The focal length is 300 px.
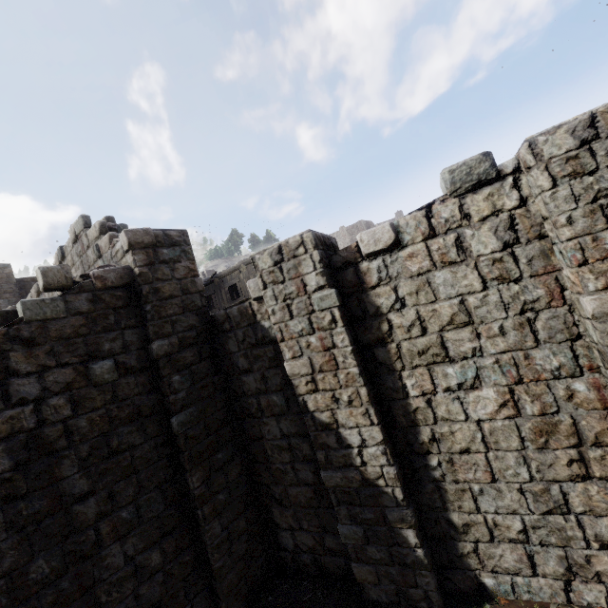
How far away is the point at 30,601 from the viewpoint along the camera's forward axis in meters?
4.05

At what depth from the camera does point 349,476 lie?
16.7 ft

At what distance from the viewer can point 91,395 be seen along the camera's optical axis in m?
5.07

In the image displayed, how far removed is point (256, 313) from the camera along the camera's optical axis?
6.08m

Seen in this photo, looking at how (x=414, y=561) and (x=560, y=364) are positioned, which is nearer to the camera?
(x=560, y=364)

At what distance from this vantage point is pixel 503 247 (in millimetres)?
4238

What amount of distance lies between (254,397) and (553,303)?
17.3ft

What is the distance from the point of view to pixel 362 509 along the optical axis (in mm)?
5082

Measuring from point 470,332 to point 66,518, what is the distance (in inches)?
259

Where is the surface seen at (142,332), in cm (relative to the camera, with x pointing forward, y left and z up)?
(588, 313, -54)

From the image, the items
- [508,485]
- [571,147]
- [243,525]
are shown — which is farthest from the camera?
[243,525]

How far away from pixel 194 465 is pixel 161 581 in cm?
179

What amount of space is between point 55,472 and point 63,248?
22.6ft

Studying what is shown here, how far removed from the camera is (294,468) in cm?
605

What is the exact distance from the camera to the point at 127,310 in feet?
19.0

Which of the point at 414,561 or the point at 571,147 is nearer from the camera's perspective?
the point at 571,147

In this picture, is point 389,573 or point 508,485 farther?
point 389,573

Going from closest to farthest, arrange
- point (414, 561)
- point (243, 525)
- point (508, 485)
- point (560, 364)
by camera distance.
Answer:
point (560, 364), point (508, 485), point (414, 561), point (243, 525)

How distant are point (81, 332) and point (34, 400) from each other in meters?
1.17

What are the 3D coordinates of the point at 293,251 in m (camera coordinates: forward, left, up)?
(5.15, 0.19, 0.89)

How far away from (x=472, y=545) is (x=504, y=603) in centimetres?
84

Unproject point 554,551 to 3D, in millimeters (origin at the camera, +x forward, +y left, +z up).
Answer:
(4336, -3570, -3530)

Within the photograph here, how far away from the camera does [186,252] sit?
6.67 m
